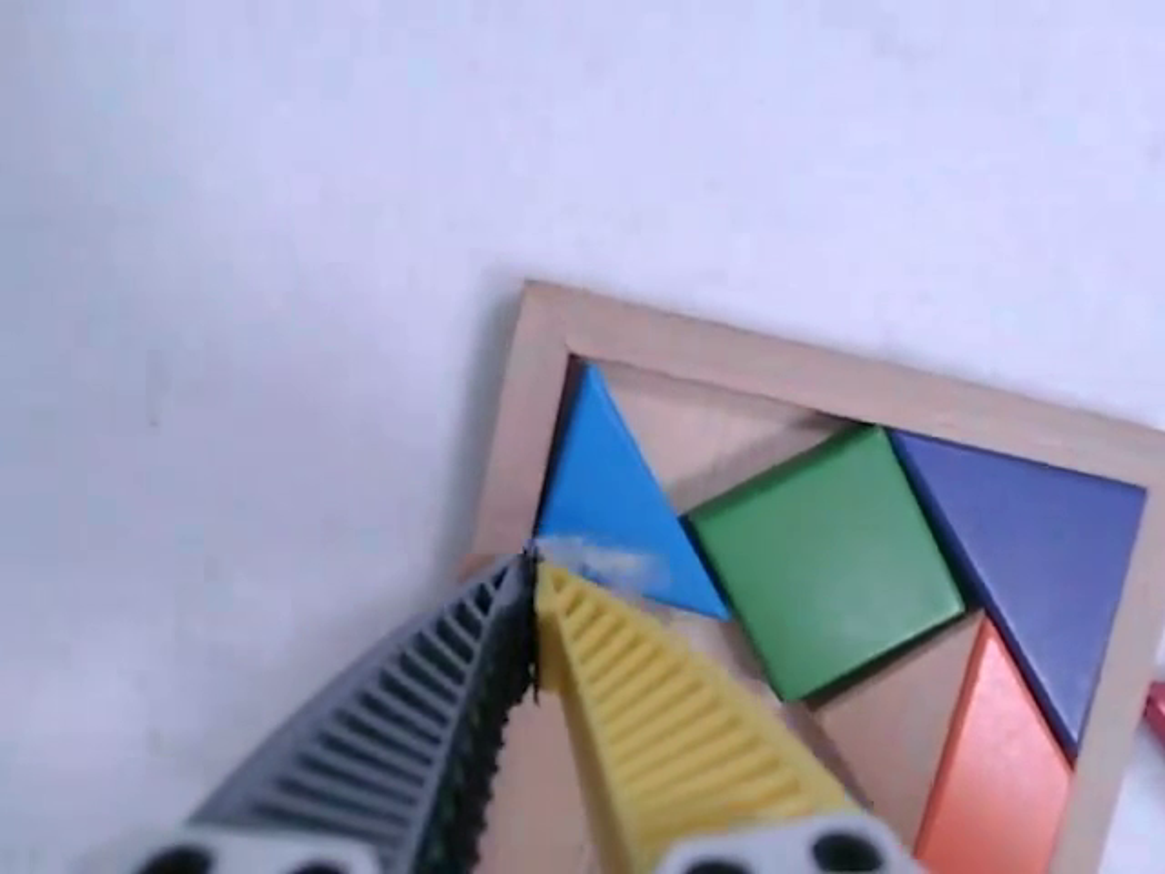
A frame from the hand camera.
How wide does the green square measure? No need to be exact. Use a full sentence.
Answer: The green square is approximately 3 cm in width.
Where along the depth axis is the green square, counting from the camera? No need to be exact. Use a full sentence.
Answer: The estimated depth of the green square from the camera is 13 cm.
